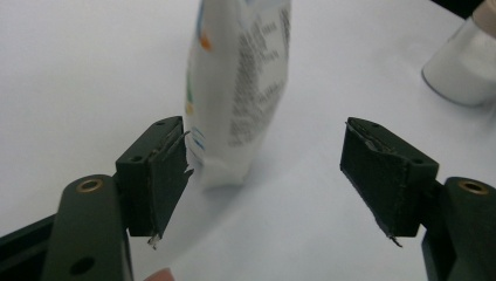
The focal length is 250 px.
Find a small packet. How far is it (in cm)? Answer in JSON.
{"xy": [240, 48], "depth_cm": 10.8}
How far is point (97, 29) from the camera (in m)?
0.259
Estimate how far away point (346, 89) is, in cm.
27.9
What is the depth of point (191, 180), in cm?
18.2
